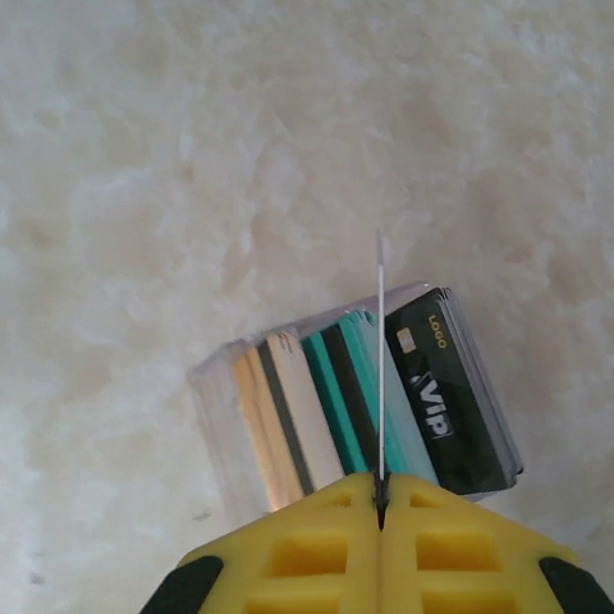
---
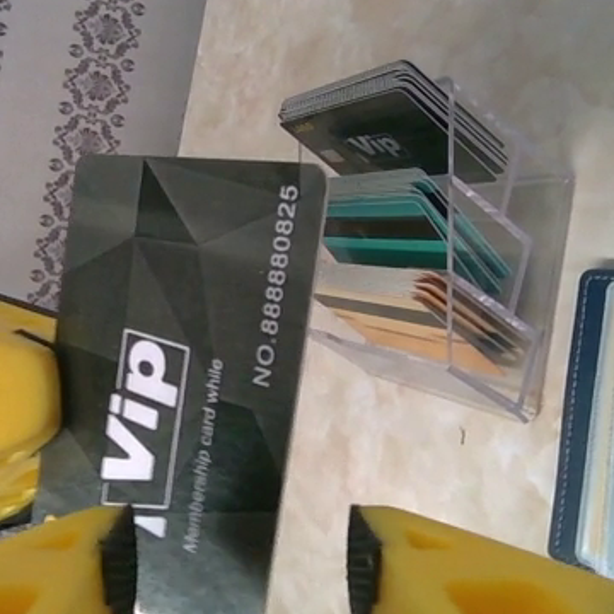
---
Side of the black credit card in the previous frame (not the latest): right.
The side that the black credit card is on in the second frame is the left.
